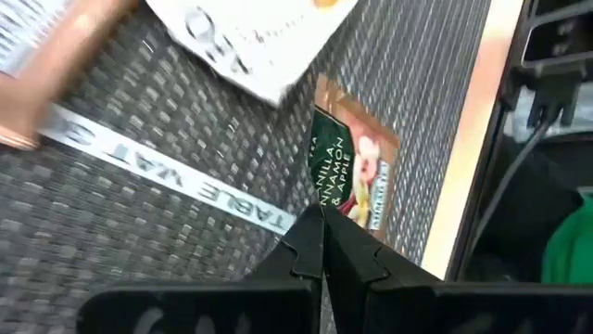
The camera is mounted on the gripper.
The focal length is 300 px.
how far away is the point at (x=413, y=215) from the camera in this shot
Answer in cm.
About 18.1 centimeters.
How far is the point at (x=107, y=50) from me, looking through this camera? Answer in cm.
About 9.0 centimeters.
What depth does the camera see the point at (x=334, y=293) at? Answer in cm.
About 8.6 centimeters.
Less than 35 centimeters between the lens and the point at (x=340, y=33)? Return a boolean.
True
Hey, which is nearer the camera, the point at (x=337, y=16) or the point at (x=99, y=252)?
The point at (x=99, y=252).
The point at (x=334, y=293) is how far from the point at (x=138, y=175)? Answer in cm.
About 7.1 centimeters.
Quick one: depth of the point at (x=138, y=175)? Answer in cm.
About 9.6 centimeters.
